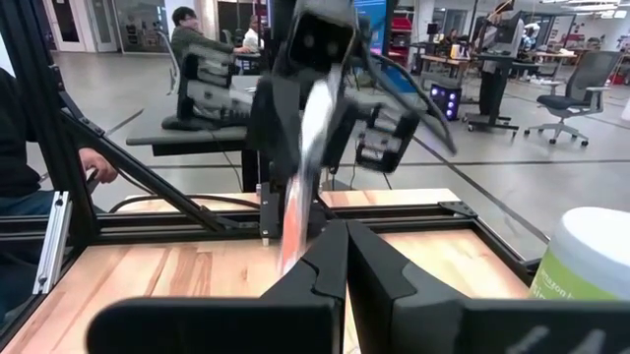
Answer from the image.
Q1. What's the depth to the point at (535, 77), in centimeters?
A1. 526.1 cm

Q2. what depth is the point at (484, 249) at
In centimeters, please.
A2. 59.8 cm

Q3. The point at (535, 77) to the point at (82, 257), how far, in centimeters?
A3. 649.2 cm

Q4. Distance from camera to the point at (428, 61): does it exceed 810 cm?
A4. nope

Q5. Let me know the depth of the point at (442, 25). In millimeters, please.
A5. 5073 mm

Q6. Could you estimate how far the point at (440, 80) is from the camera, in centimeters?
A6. 496.2 cm

